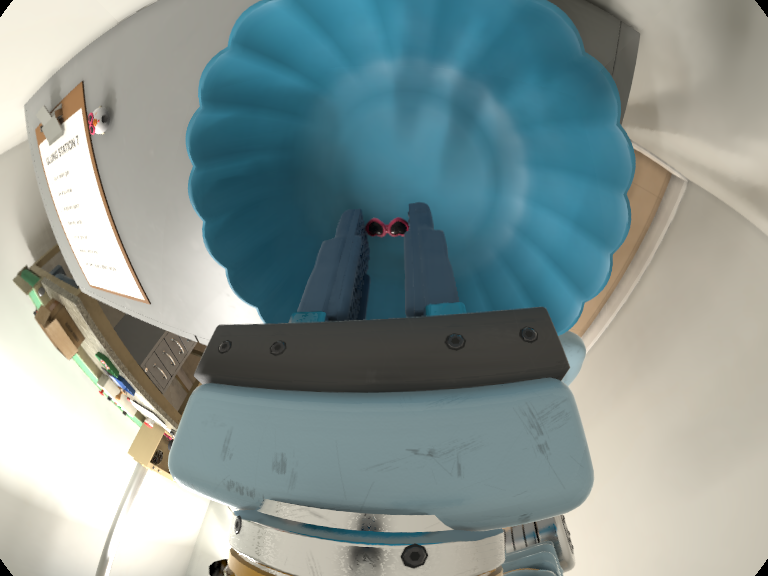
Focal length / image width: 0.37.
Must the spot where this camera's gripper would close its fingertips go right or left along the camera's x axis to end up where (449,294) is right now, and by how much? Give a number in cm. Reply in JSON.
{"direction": "right", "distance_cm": 1.8}

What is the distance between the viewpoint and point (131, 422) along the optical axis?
5.041 ft

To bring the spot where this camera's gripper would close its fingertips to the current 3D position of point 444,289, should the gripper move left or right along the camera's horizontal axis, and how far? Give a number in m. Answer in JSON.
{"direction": "right", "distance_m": 0.017}

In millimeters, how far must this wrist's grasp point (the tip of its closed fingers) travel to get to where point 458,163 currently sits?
65

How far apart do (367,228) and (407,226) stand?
0.021 m

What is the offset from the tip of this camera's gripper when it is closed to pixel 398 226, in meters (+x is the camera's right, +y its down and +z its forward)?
(0.005, 0.001, -0.007)

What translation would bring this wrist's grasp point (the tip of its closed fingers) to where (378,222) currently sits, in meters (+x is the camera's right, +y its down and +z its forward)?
(-0.005, -0.002, -0.007)

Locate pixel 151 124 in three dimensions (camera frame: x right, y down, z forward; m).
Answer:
(-0.204, -0.143, 0.159)

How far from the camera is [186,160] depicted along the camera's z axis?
181 mm

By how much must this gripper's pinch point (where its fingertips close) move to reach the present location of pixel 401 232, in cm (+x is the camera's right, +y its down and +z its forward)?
(0.7, 0.3, -0.5)

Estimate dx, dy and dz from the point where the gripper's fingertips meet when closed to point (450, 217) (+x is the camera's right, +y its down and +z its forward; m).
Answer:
(0.043, -0.016, 0.035)

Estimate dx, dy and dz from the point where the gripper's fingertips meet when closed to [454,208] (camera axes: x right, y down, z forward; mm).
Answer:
(45, -21, 31)

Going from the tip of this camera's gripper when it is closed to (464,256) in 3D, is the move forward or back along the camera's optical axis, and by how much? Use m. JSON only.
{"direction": "forward", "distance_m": 0.050}

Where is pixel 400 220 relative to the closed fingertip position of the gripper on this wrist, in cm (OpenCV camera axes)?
(0.6, -0.2, -0.9)

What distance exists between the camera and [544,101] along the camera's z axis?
104 millimetres

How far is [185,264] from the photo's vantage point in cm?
25.4

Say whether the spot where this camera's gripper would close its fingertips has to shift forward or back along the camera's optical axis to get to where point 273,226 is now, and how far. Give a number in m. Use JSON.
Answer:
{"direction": "forward", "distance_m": 0.026}

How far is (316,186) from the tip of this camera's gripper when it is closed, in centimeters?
7.0
